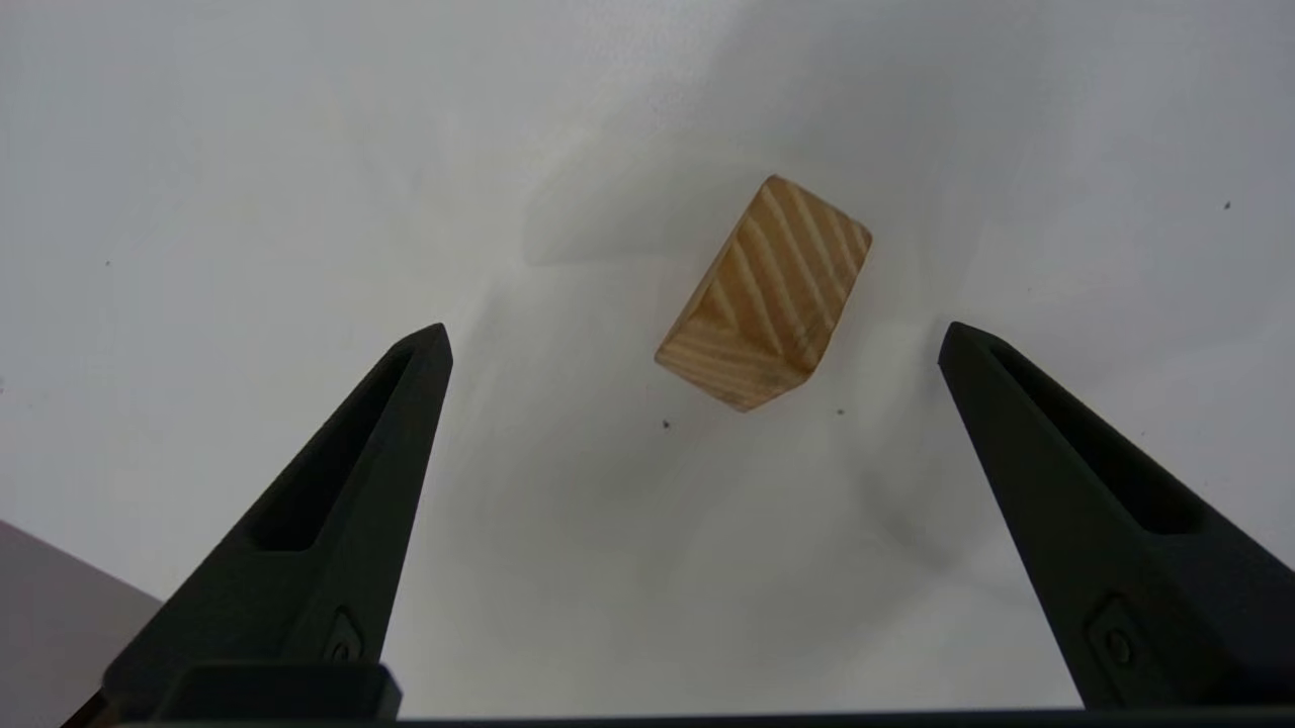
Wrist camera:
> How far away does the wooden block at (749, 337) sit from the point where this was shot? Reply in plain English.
Measured from the camera, the wooden block at (749, 337) is 0.119 meters away.
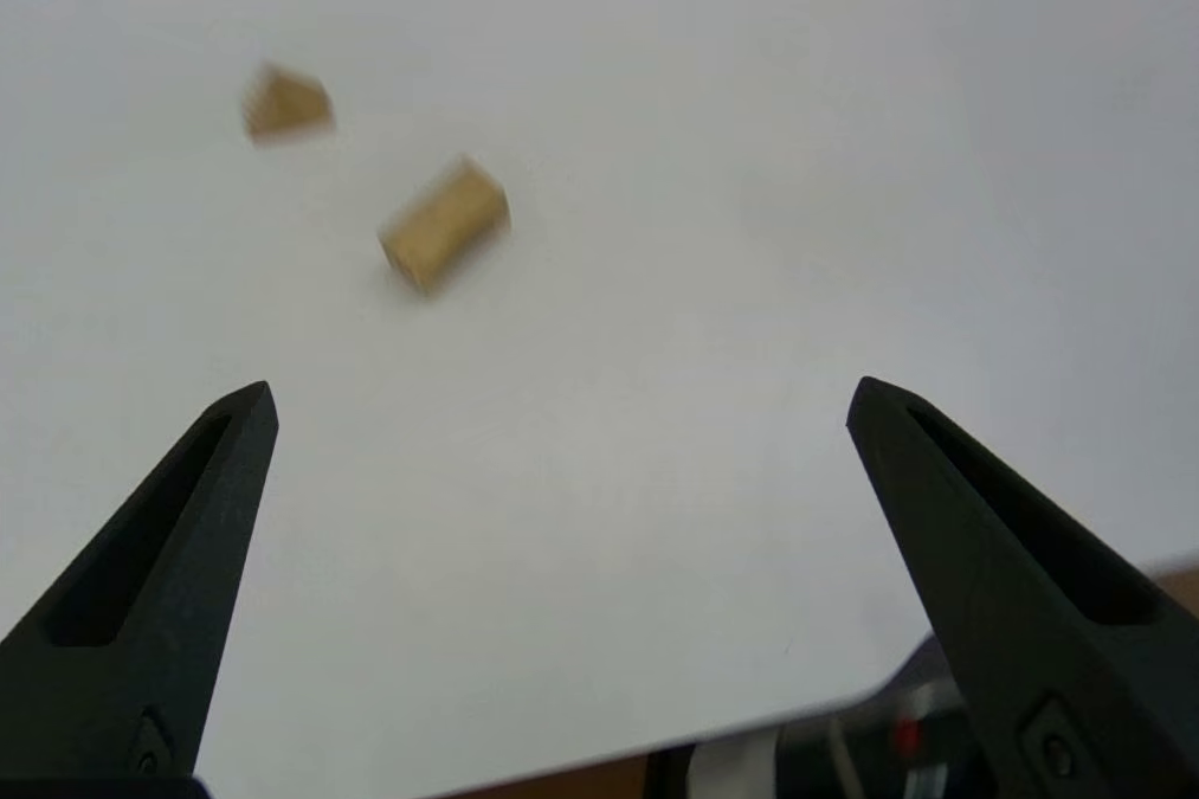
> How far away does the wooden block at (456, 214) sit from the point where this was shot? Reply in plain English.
Measured from the camera, the wooden block at (456, 214) is 0.368 meters away.
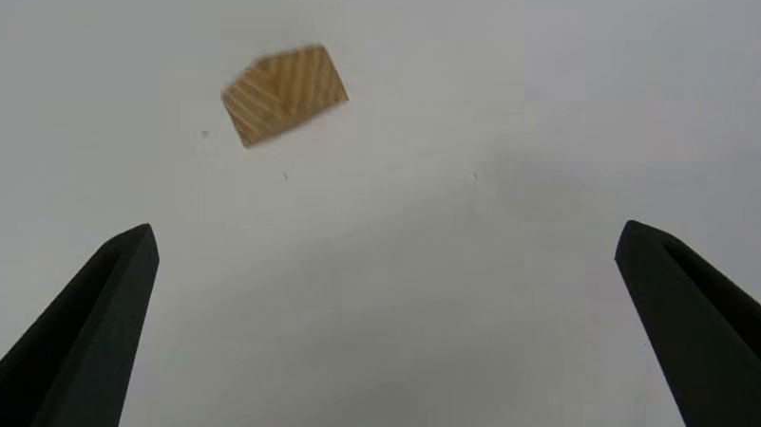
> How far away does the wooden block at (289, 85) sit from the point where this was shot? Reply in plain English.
Measured from the camera, the wooden block at (289, 85) is 0.237 meters away.
